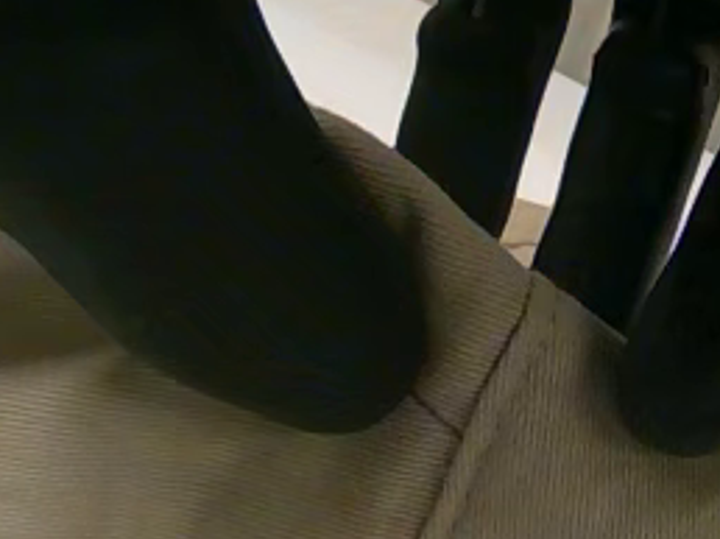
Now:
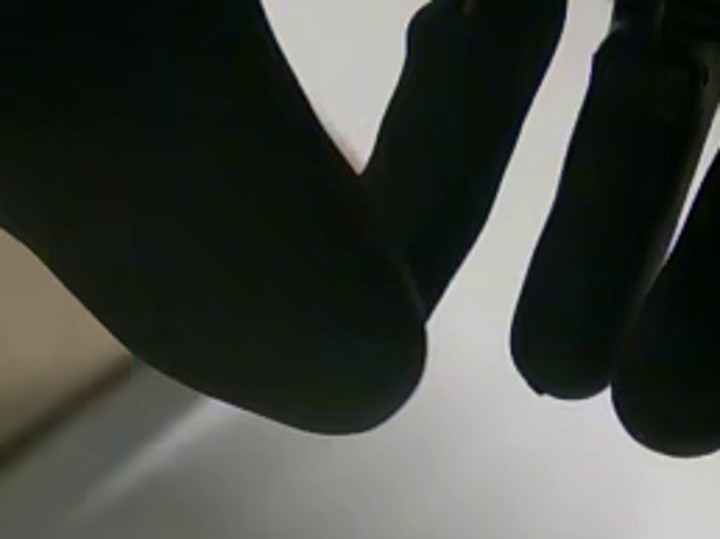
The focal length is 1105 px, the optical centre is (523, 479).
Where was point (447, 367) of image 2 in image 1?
out of view
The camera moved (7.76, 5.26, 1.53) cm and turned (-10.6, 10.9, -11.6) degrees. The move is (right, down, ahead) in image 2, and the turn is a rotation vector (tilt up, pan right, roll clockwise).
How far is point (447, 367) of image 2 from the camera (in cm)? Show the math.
Match in image 1: out of view, so can't triangulate
Depth ≈ 30.5 cm
